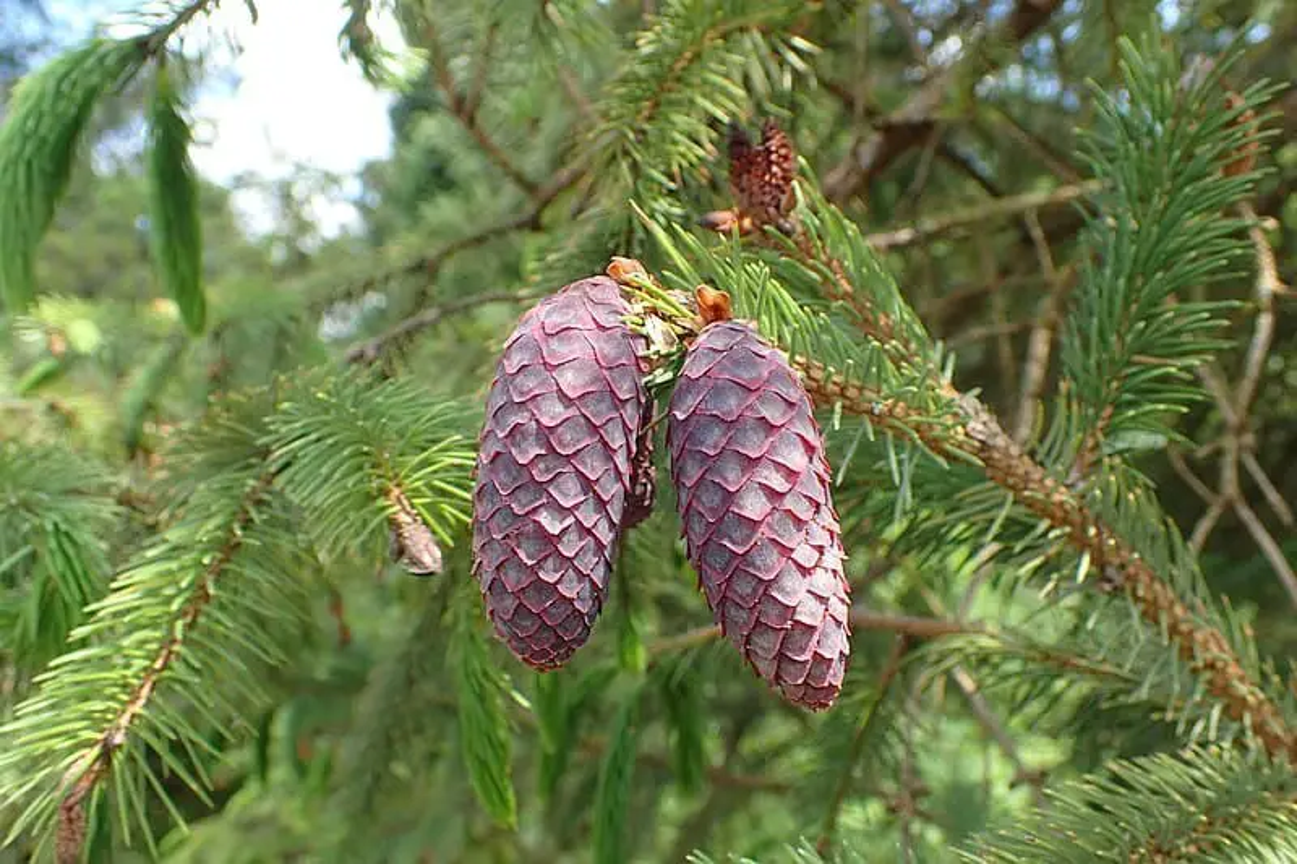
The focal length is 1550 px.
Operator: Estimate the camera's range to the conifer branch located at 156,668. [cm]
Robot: 28.1 centimetres
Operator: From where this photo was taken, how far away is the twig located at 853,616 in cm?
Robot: 36.8 centimetres
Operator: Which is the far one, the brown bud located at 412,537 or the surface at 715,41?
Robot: The surface at 715,41
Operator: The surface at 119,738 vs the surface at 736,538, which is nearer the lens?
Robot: The surface at 736,538
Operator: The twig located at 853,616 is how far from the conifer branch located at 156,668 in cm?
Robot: 16.3 centimetres
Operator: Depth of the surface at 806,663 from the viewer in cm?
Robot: 22.4 centimetres
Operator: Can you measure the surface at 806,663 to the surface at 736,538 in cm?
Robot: 2.1 centimetres
